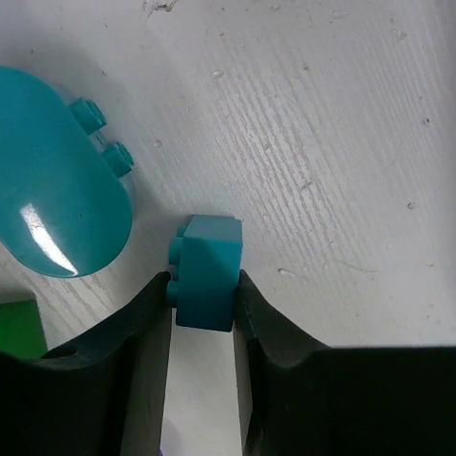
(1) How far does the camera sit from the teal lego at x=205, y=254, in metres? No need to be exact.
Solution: Around 0.12 metres.
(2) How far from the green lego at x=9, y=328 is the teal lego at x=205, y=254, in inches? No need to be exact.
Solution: About 3 inches.
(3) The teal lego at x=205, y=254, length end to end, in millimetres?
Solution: My estimate is 41 millimetres.
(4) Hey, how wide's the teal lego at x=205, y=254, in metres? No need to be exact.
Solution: I'd say 0.02 metres.
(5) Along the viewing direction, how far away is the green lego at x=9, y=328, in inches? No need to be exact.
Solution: 5 inches from the camera.
